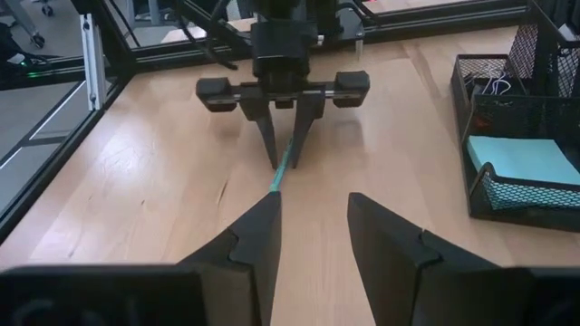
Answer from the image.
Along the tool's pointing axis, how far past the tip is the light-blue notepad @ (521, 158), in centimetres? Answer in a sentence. The approach depth from the fingertips to the light-blue notepad @ (521, 158) is about 14.3 centimetres.
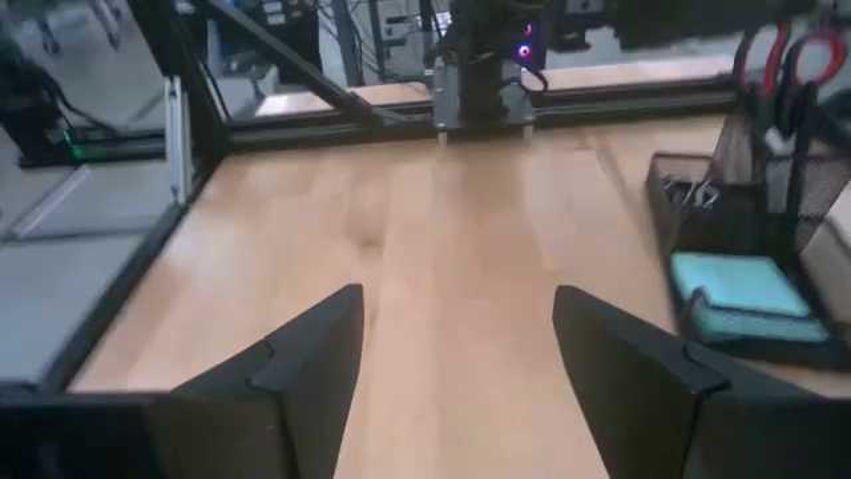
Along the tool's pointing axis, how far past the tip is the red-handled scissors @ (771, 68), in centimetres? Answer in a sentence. The approach depth from the fingertips to the red-handled scissors @ (771, 68) is about 27.3 centimetres.
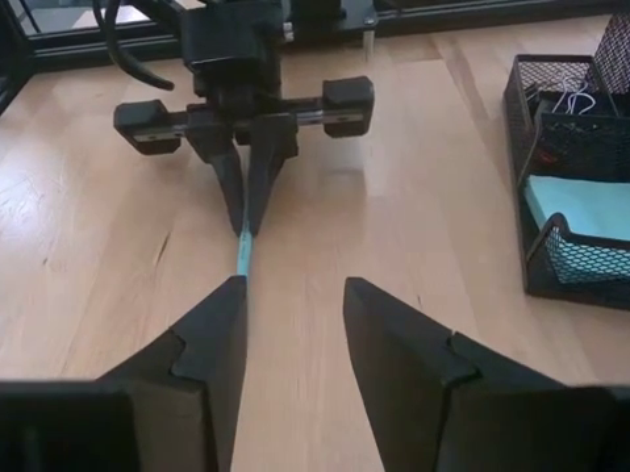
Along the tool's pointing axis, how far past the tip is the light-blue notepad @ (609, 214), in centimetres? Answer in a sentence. The approach depth from the fingertips to the light-blue notepad @ (609, 214) is about 14.0 centimetres.
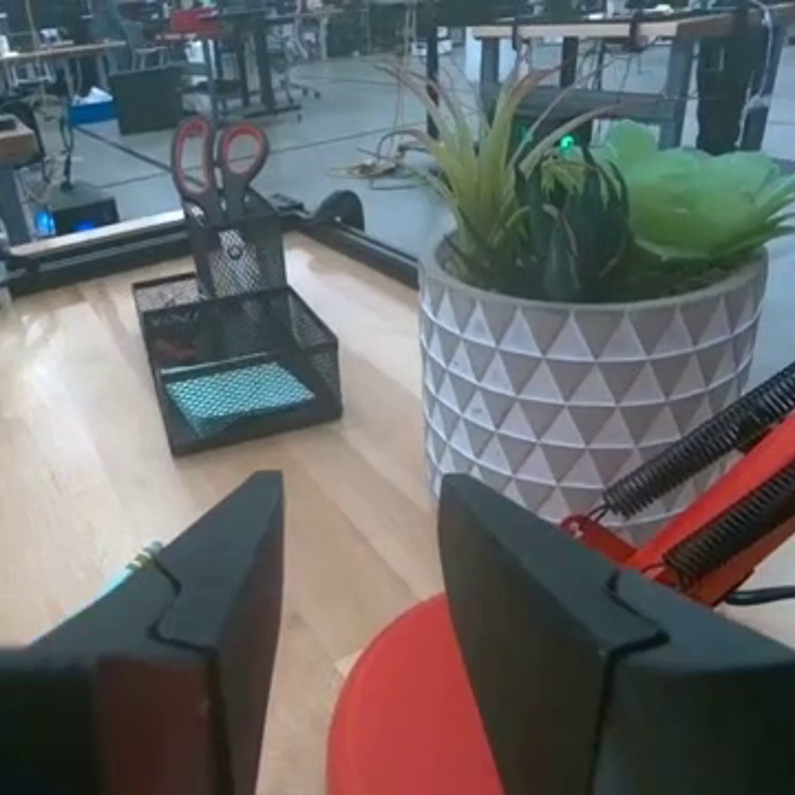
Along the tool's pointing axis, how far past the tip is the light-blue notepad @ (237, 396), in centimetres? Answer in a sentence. The approach depth from the fingertips to the light-blue notepad @ (237, 396) is about 30.4 centimetres.
